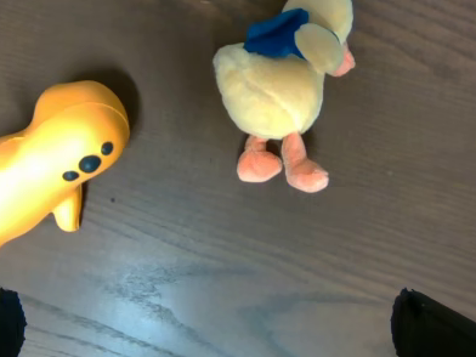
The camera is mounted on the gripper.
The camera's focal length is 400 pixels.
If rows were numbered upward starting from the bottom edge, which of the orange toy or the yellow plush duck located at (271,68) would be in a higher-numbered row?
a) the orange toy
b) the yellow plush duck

b) the yellow plush duck

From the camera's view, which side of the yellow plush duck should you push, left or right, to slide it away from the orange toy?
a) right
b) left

b) left

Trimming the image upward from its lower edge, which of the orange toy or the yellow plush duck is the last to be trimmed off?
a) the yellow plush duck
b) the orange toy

a) the yellow plush duck

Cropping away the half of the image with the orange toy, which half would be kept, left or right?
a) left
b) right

b) right

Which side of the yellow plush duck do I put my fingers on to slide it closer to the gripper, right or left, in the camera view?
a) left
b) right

b) right

